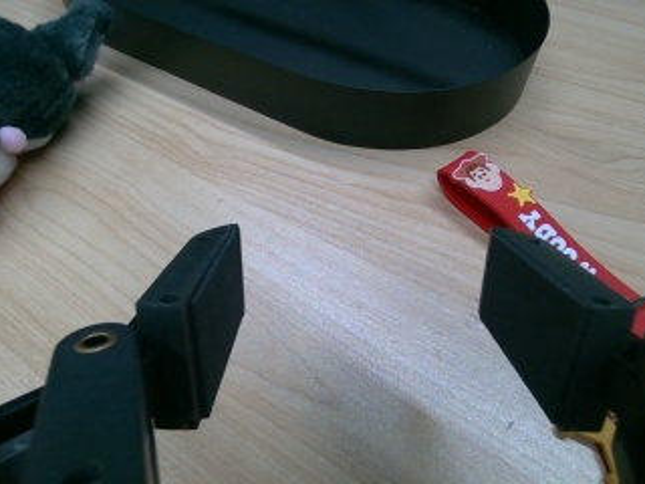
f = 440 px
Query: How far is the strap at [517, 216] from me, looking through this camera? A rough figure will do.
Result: About 6 in
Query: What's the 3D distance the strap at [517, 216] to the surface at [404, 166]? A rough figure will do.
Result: About 2 in
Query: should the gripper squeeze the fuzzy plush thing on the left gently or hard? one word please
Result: gently
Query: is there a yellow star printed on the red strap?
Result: yes, there is
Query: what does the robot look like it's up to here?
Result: it seems to be getting ready to pick something up off the table, with its gripper open and empty.
